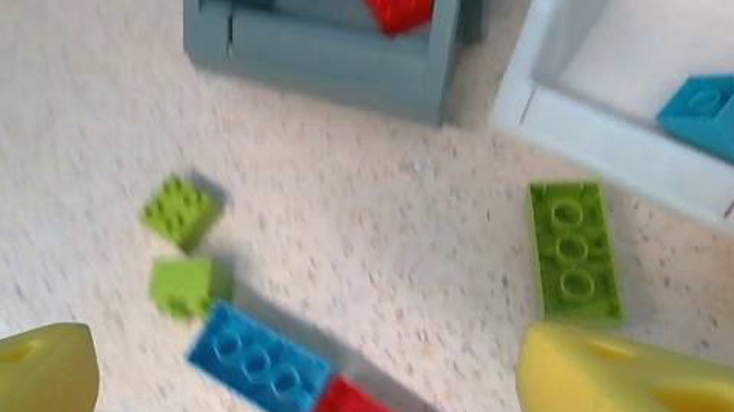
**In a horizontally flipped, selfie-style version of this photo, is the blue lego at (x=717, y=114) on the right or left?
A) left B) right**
A)

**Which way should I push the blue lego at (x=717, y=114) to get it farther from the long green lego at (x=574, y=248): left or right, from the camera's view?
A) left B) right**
B)

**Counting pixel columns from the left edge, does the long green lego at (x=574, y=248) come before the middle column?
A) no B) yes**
A)

